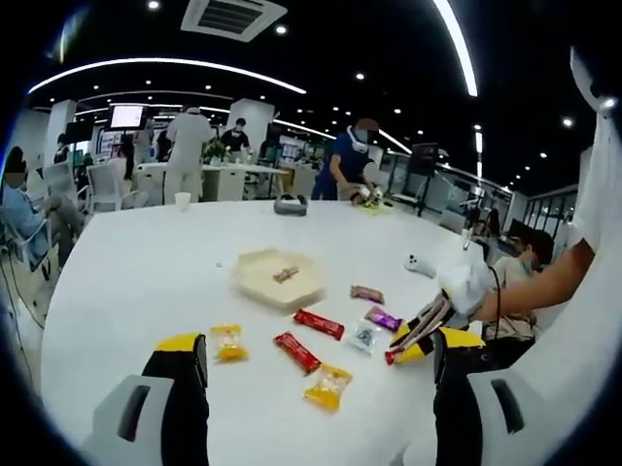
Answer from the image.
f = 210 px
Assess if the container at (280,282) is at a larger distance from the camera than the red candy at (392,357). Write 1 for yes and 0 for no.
1
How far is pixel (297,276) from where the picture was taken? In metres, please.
~0.502 meters
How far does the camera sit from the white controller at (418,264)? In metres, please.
~0.661 meters
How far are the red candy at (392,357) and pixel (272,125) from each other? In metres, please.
~4.111 meters
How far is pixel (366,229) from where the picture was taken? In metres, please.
~1.029 meters
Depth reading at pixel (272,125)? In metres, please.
~3.493 meters
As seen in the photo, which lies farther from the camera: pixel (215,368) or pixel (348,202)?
pixel (348,202)
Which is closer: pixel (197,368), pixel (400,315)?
pixel (197,368)
